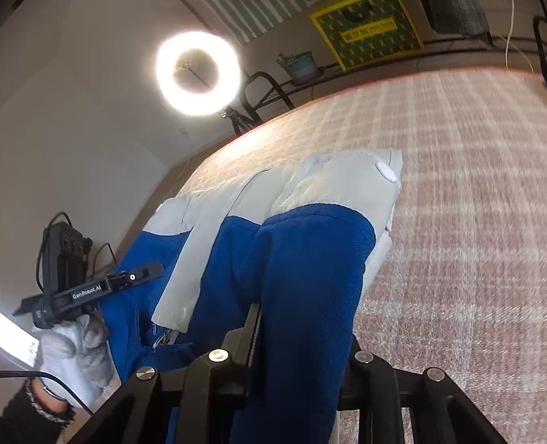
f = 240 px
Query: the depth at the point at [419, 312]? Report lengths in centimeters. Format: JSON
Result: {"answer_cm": 12.6}
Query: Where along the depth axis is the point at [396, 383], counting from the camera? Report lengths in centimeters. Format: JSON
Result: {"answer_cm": 5.8}
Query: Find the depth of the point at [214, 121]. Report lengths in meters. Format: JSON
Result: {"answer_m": 1.911}
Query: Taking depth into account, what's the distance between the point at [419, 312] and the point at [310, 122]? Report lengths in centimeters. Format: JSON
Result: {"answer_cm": 36.0}
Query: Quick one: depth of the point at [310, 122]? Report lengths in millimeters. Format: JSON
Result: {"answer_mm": 400}
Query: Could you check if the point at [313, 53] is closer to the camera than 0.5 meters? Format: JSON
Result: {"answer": false}
